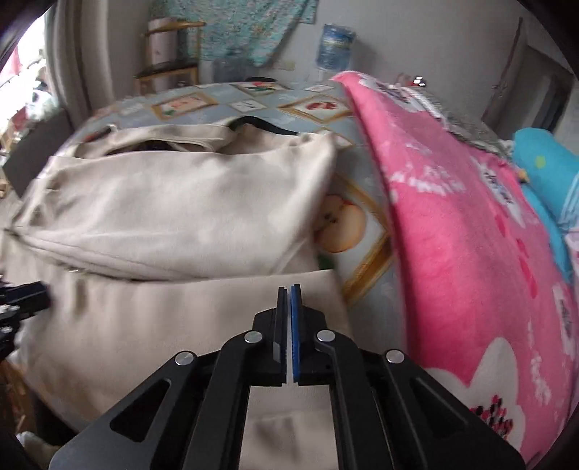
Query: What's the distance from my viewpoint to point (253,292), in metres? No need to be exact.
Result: around 0.14 metres
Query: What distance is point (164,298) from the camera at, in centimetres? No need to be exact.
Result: around 13 centimetres
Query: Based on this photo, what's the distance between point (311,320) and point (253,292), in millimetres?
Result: around 54 millimetres
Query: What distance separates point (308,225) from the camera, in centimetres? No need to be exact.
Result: around 18 centimetres
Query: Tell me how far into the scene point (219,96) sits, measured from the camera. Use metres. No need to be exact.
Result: around 0.41 metres
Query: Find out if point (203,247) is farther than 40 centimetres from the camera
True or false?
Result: false
